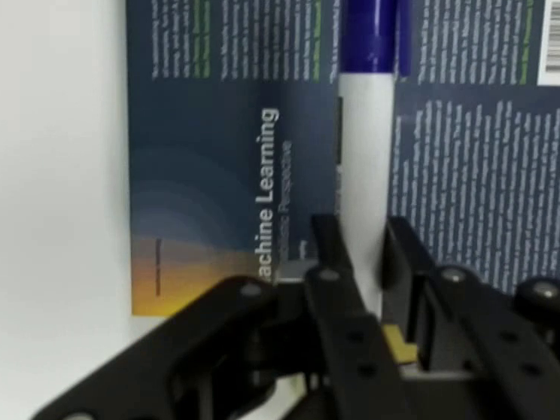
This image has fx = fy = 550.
- the thick dark blue book at x=222, y=141 range from camera: 23.1 cm
- the surface at x=493, y=53 z distance from camera: 22.9 cm
- nearest to cam (the surface at x=539, y=96|the surface at x=338, y=327): The surface at x=338, y=327
- the surface at x=138, y=9 depth (from camera): 22.0 cm
